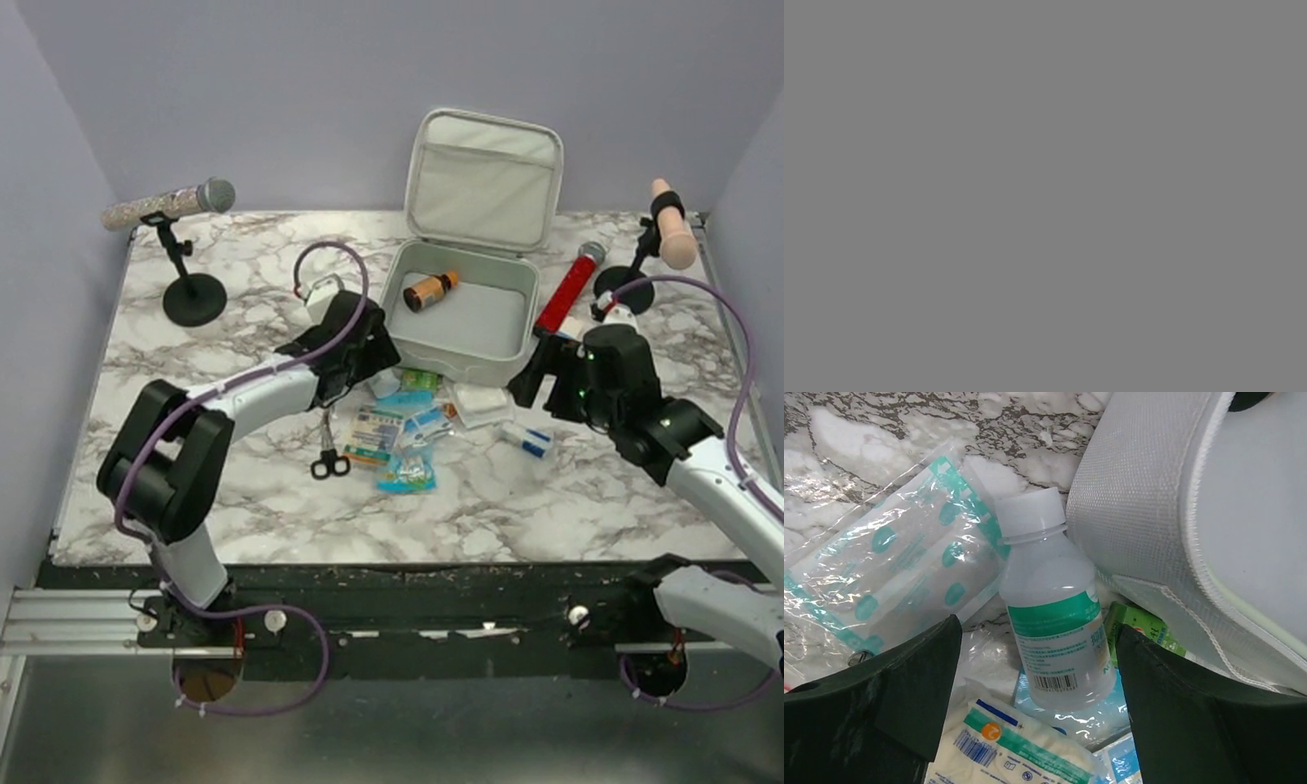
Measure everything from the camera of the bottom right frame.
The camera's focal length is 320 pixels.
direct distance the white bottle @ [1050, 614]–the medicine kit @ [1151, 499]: 6.0 cm.
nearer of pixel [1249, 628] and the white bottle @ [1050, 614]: Pixel [1249, 628].
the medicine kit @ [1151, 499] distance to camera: 10.1 cm.
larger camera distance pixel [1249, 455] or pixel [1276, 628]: Pixel [1249, 455].
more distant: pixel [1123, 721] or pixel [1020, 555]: Pixel [1123, 721].
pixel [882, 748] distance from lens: 8.1 cm.
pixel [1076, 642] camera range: 13.8 cm.
